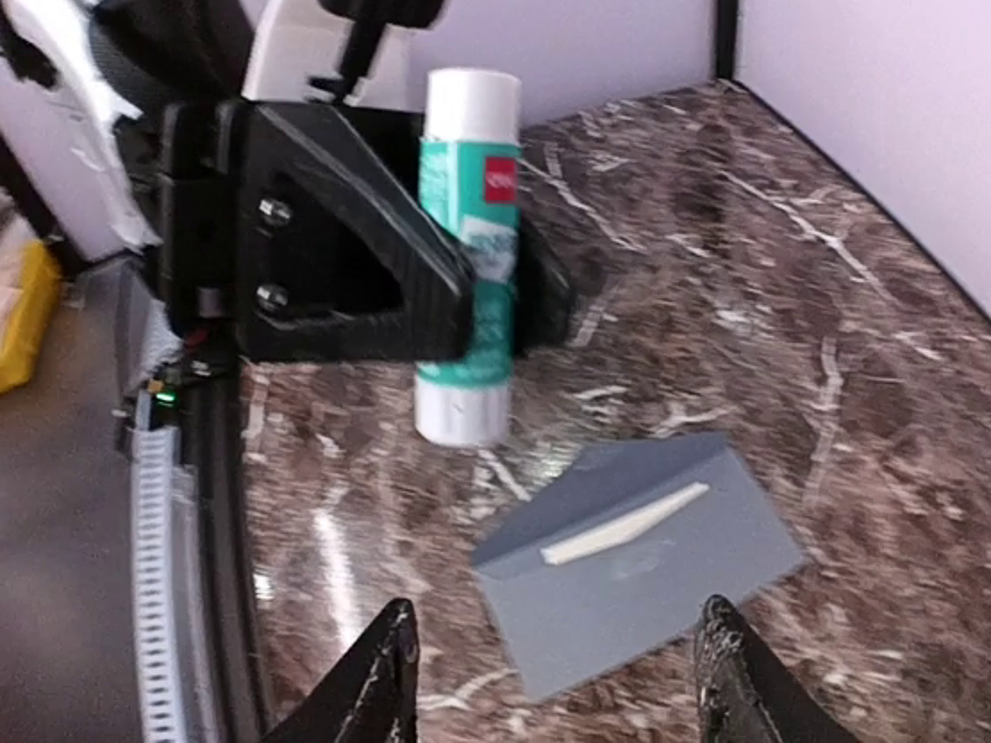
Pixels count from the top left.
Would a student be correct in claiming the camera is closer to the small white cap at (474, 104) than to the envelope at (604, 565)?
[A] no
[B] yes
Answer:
B
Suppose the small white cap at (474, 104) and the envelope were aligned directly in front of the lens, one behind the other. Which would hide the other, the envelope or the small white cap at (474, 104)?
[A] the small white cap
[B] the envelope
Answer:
A
